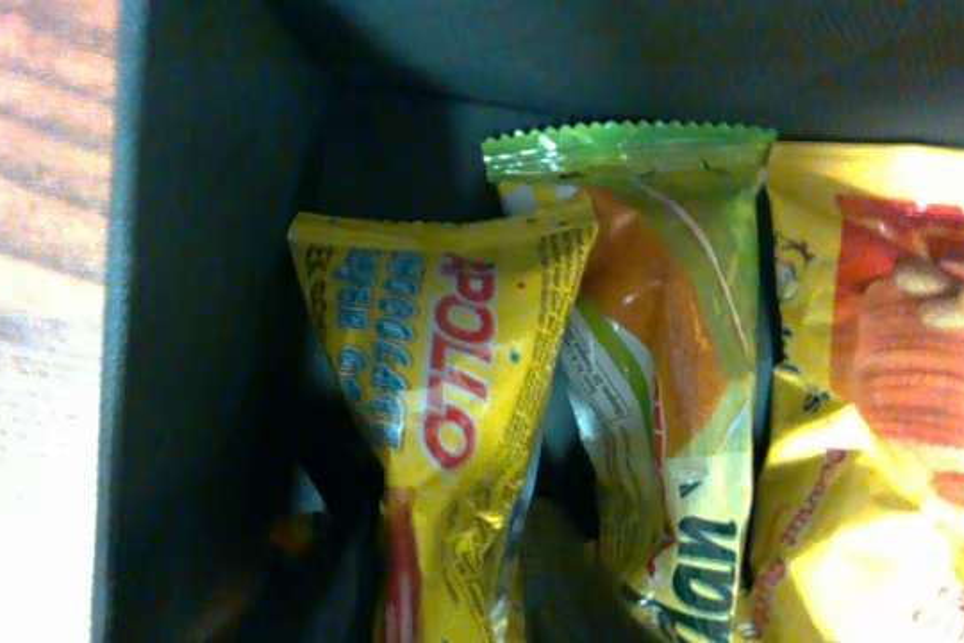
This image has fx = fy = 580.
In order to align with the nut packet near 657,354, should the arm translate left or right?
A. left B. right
B
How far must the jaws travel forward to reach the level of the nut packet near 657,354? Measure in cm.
1.2 centimetres.
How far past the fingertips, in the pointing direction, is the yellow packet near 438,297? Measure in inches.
0.3 inches.
